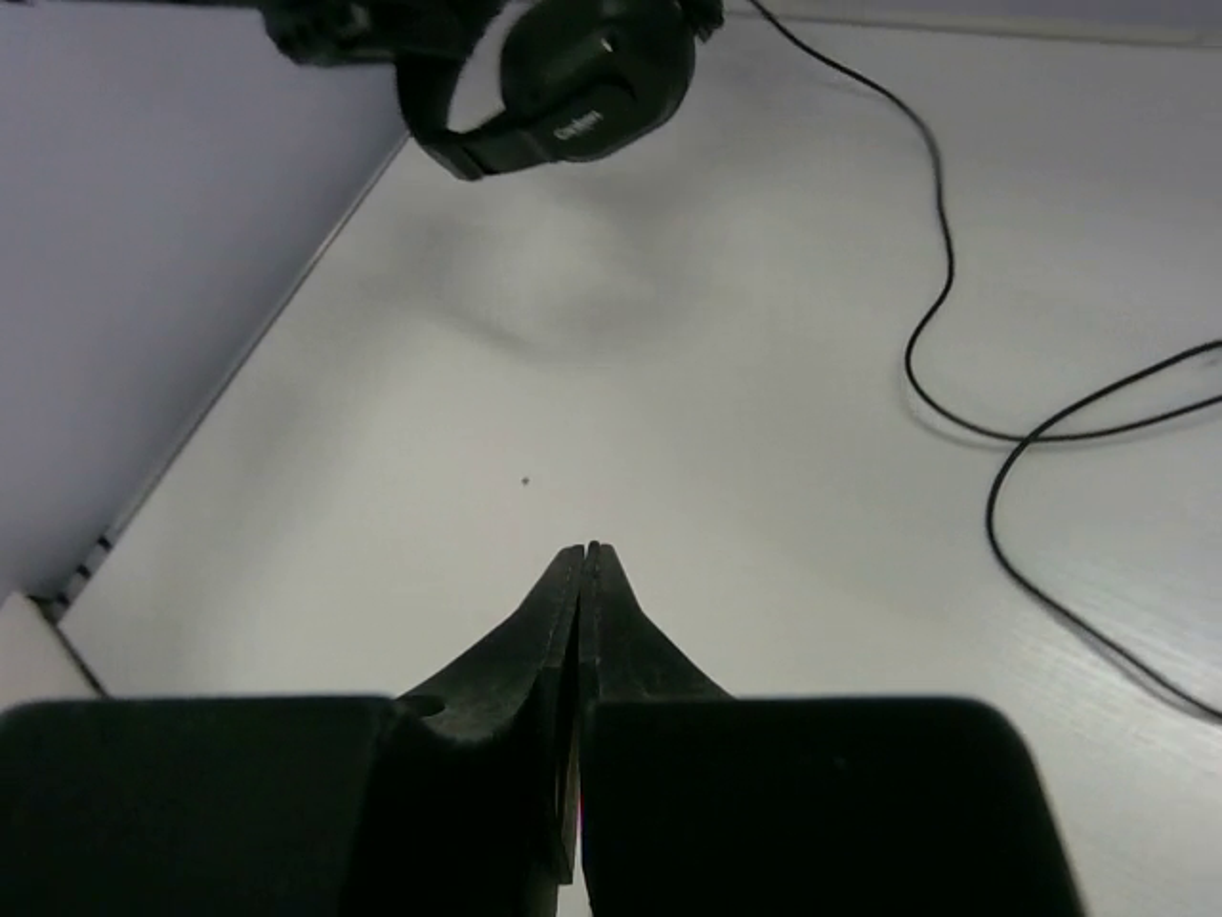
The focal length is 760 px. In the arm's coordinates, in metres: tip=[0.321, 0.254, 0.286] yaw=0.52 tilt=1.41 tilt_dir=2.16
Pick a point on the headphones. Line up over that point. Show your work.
Headphones: at (564, 86)
Going straight down, the gripper lands at: (816, 753)
Offset right in the image ≈ -0.040 m
Offset up in the image ≈ 0.250 m
Image right, in the arm's axes = (cos(yaw), sin(yaw)) = (cos(0.52), sin(0.52)) = (0.868, 0.497)
Image up, in the arm's axes = (-sin(yaw), cos(yaw)) = (-0.497, 0.868)
Move = offset right · image right + offset up · image up = -0.040 · (0.868, 0.497) + 0.250 · (-0.497, 0.868) = (-0.159, 0.197) m
Target = tip + move = (0.321, 0.254) + (-0.159, 0.197) = (0.162, 0.451) m
Distance to move = √((-0.159)² + 0.197²) = 0.253 m
Lined up already (within 0.02 m)? 0.253 ≥ 0.02, so no
